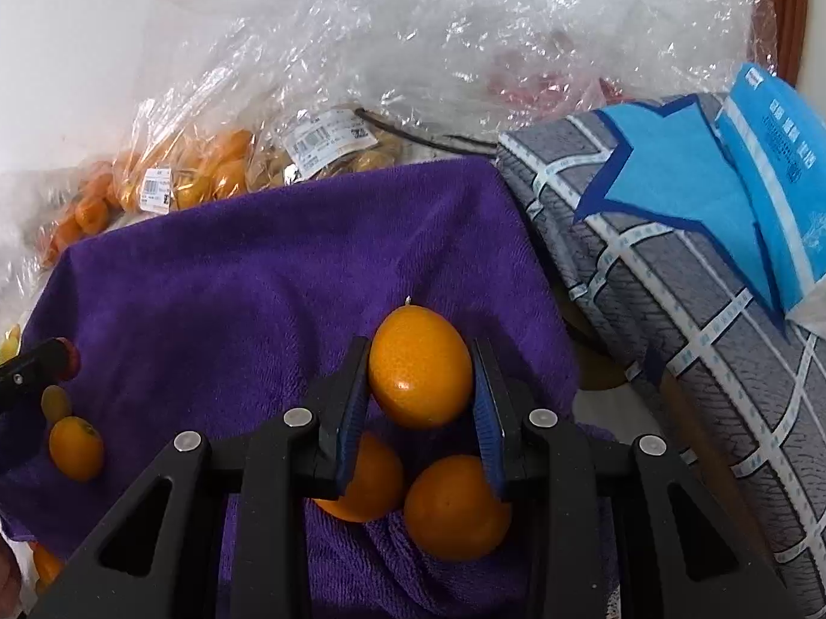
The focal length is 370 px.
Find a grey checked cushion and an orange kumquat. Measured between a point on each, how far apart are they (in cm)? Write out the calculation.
Grey checked cushion: pixel (713, 326), depth ~ 8.7 cm
Orange kumquat: pixel (420, 366), depth ~ 9.8 cm
Difference in the image plane ~ 9.2 cm
Depth difference = 9.8 - 8.7 = 1.1 cm
Straight-line distance = sqrt(difference in the image plane**2 + depth difference**2) = sqrt(9.2**2 + 1.1**2) = 9.3 cm
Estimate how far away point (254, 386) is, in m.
0.14
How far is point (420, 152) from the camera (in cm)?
21.1
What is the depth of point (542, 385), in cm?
10.3
